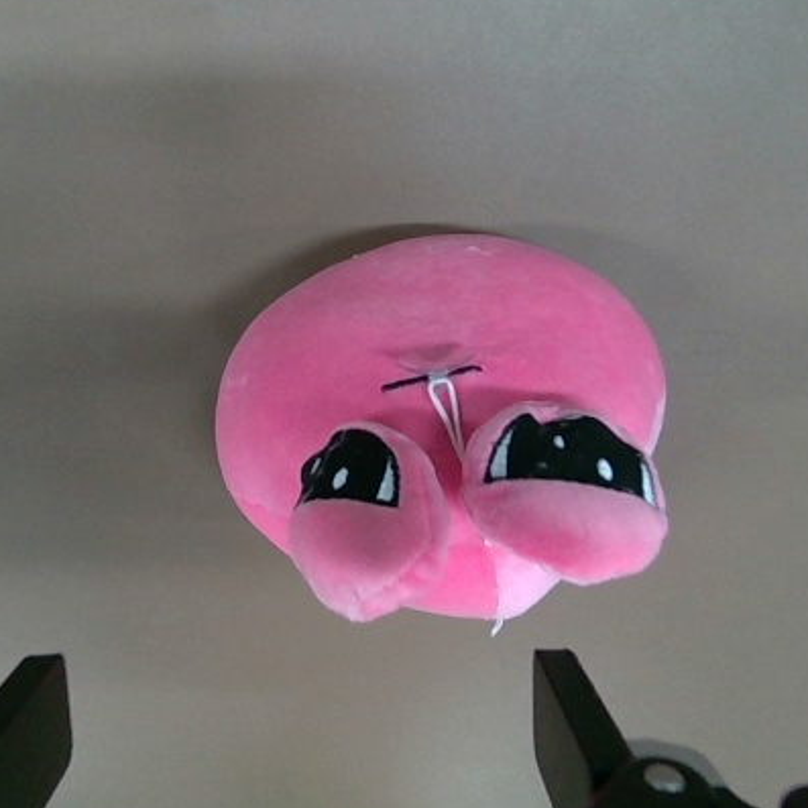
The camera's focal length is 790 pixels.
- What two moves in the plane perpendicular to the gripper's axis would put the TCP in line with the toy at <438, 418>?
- right 1.5 inches; up 1.4 inches
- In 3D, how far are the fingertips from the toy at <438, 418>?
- 4.4 inches
